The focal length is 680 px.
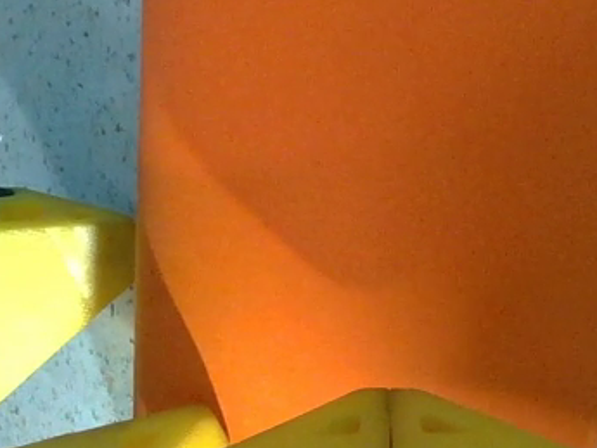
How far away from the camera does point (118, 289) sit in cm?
18.5

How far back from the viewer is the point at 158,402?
13.1 centimetres

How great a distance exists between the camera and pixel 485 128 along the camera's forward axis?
3.56 inches

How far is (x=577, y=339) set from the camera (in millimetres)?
92

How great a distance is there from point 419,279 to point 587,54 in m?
0.040

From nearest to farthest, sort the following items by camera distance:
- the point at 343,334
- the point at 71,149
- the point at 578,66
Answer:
the point at 578,66
the point at 343,334
the point at 71,149

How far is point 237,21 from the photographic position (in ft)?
0.353

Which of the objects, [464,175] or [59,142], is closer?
[464,175]

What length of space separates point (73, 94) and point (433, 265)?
14.3 cm

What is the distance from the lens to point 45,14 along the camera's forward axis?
0.211 meters

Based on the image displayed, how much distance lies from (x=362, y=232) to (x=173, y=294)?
1.57 inches

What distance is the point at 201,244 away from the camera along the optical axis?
0.120 meters

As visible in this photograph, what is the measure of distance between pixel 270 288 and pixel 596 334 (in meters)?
0.051

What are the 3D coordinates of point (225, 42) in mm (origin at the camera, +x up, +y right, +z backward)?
(29, -12, -110)

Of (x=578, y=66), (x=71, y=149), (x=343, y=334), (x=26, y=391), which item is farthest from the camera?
(x=26, y=391)

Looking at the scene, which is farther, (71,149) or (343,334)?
(71,149)

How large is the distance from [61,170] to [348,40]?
14.5 cm

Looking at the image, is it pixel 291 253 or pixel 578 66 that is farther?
pixel 291 253

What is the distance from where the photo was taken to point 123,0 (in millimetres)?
175

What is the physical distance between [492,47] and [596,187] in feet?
0.076

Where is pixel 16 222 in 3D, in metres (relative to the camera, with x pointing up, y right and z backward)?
(0.001, -0.067, -0.173)

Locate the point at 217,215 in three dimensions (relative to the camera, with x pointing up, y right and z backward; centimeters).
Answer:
(0.2, -1.3, -11.8)

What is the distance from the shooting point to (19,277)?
17.4 cm
